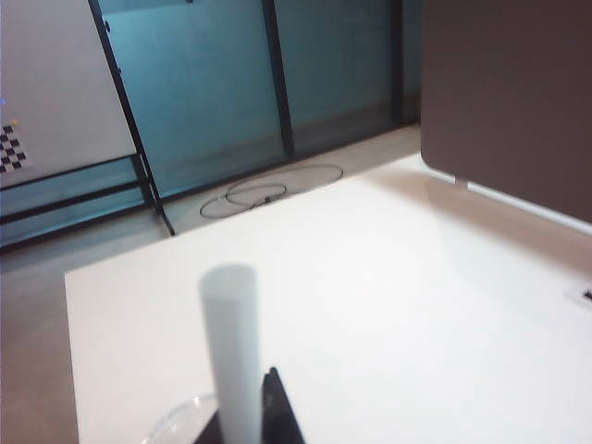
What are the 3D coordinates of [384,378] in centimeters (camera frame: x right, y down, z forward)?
(8.7, 16.6, 44.2)

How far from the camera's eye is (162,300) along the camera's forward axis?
61.5cm

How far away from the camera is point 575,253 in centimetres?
59.0

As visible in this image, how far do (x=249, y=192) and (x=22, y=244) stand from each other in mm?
1253

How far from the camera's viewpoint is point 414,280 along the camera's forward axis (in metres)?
0.582

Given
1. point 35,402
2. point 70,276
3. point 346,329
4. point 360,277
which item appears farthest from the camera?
point 35,402

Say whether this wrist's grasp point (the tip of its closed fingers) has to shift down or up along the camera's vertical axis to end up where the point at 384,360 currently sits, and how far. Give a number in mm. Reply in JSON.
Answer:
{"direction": "down", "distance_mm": 117}

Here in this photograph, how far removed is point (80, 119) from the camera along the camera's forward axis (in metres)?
1.920

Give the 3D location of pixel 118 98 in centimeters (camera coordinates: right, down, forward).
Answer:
(-84.7, -56.8, 196.4)

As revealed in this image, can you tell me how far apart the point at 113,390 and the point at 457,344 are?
38.9 cm

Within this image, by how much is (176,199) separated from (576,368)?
2.457m

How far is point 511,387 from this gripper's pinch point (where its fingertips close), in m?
0.405

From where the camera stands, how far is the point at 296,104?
2.923 meters

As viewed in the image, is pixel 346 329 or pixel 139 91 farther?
pixel 139 91

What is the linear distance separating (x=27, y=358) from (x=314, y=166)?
6.292 feet

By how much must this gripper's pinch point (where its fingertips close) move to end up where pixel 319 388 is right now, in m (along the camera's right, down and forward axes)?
(0.028, 0.139, 0.346)

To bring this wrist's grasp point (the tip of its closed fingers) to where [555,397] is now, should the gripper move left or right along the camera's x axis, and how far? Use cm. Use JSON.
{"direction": "right", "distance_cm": 24.9}

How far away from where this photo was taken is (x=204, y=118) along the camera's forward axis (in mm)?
2627

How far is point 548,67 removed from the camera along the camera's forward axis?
583 millimetres

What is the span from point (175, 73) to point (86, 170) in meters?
0.745

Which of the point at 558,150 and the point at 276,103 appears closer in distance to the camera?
the point at 558,150

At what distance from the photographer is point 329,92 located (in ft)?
9.847

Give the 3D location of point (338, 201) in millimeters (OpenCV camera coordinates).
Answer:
(73, -39, 838)

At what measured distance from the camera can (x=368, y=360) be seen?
1.532 feet

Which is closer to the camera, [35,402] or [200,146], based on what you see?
[35,402]

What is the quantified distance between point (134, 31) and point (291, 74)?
1.000m

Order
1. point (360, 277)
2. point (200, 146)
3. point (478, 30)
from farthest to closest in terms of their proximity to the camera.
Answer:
point (200, 146) → point (478, 30) → point (360, 277)
